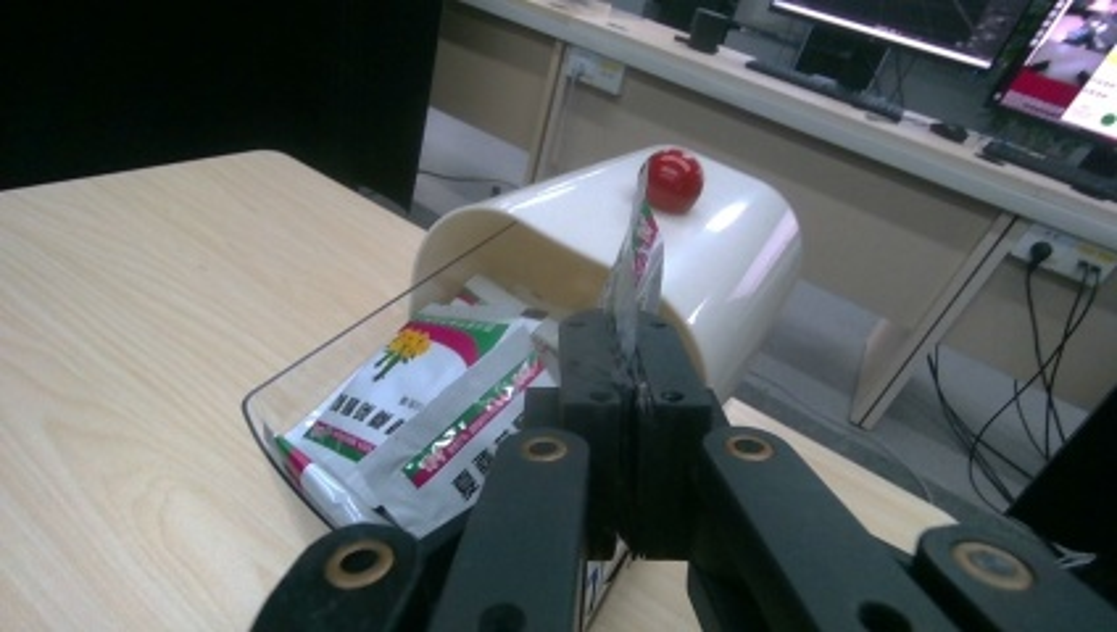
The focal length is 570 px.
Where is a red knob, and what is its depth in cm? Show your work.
Pixel: (673, 177)
Endpoints: (675, 148), (675, 214)
Apparent size = 214 − 148 = 66 px
Actual size ≈ 2.5 cm
Distance = focal length × actual size ÷ apparent size = 570 × 2.5 ÷ 66 = 21.6 cm
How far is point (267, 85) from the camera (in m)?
1.195
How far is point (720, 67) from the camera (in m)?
1.420
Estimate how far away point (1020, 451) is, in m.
1.646
